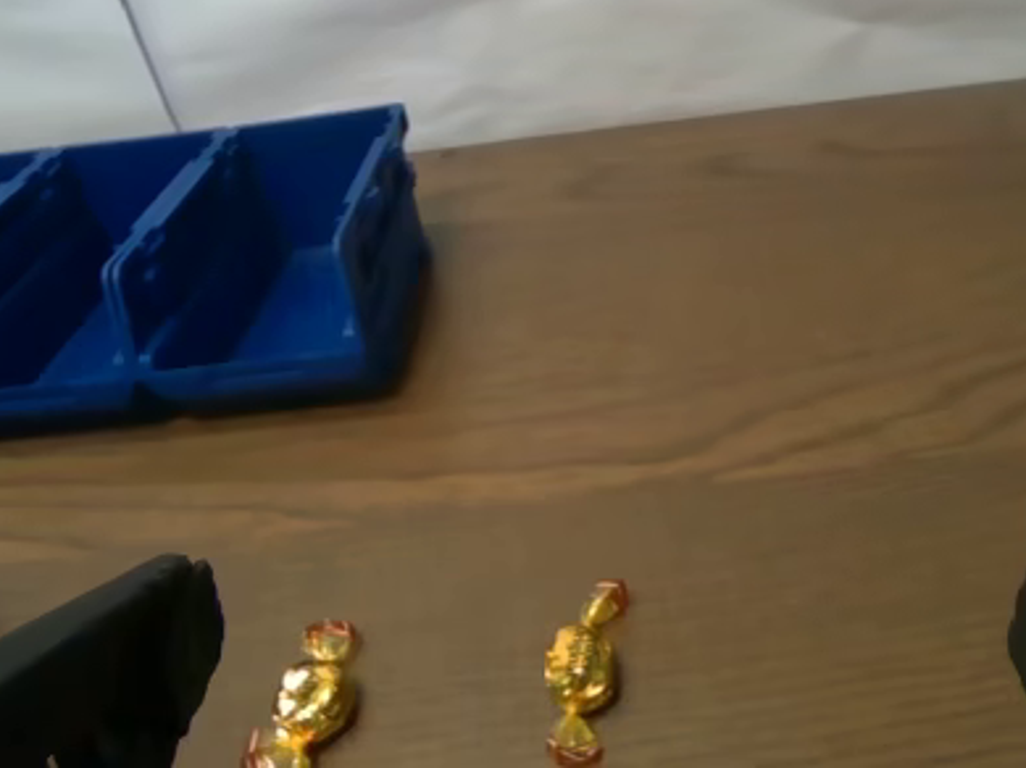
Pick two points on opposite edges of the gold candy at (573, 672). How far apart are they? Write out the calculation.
Real span ≈ 2.2 cm
Opposite edges: (546, 669), (617, 677)
Span in pixels = √((617 - 546)² + (677 - 669)²) = 71 px
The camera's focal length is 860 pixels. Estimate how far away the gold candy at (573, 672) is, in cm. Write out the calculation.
Depth = focal length · real span / span in pixels = 860 · 2.2 / 71 = 26.6 cm
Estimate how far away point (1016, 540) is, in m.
0.29
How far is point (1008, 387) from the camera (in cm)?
35.0
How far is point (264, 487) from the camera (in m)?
0.35
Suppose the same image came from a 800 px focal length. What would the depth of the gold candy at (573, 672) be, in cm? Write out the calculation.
Depth = focal length · real span / span in pixels = 800 · 2.2 / 71 = 24.8 cm
